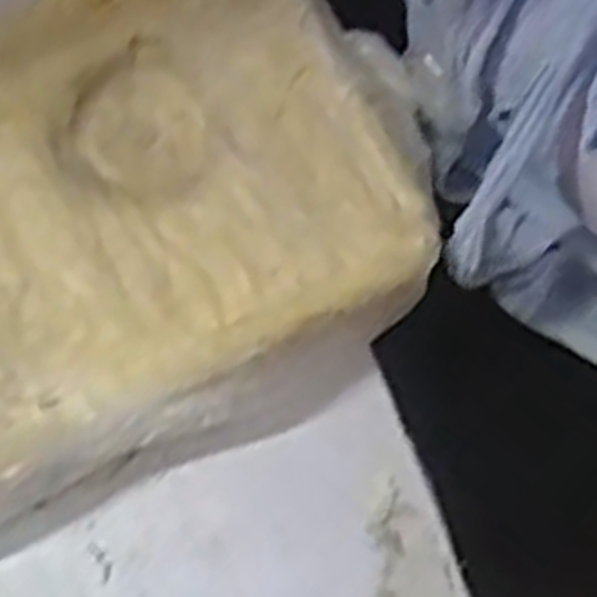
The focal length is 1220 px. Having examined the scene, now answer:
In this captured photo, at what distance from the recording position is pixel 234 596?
15.90 inches

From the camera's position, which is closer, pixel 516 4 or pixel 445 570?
pixel 516 4

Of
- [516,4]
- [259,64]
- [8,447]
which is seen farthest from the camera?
[259,64]

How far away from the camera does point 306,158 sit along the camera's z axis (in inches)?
16.58

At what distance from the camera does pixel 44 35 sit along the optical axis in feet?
1.387

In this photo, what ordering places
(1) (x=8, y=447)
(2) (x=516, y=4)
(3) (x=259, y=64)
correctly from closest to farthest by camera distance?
(2) (x=516, y=4)
(1) (x=8, y=447)
(3) (x=259, y=64)

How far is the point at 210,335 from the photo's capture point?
0.403 meters

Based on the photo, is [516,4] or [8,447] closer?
[516,4]

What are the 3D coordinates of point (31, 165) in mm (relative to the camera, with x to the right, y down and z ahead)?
(-93, -47, 422)

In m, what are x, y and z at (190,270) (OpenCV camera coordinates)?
(-0.036, -0.009, 0.407)

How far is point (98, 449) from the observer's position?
15.18 inches

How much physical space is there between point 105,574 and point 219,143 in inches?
5.91

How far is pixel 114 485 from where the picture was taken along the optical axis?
0.417 meters

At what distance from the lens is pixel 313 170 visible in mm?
420

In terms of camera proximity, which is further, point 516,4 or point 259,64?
point 259,64

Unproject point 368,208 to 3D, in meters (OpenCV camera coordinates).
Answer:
(0.024, -0.030, 0.415)

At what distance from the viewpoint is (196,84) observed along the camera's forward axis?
43.2 cm

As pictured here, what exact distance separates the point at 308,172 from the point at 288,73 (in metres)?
0.038

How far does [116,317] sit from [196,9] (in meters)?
0.118

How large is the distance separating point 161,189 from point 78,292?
0.049m

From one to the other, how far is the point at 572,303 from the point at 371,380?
114 millimetres

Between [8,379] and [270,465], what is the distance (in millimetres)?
92

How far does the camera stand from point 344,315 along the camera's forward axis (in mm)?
396
